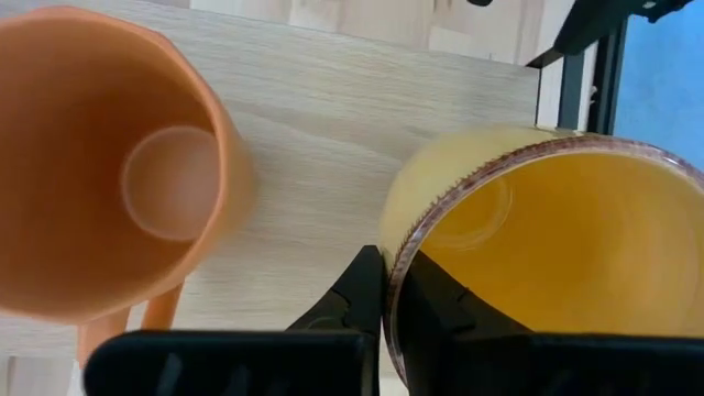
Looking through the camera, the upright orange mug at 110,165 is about 18.2 cm away.
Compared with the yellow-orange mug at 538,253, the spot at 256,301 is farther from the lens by 6.4 cm.
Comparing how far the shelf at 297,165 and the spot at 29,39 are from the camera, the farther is the shelf at 297,165.
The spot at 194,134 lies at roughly 19.9 cm from the camera.
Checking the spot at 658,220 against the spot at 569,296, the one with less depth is the spot at 658,220.
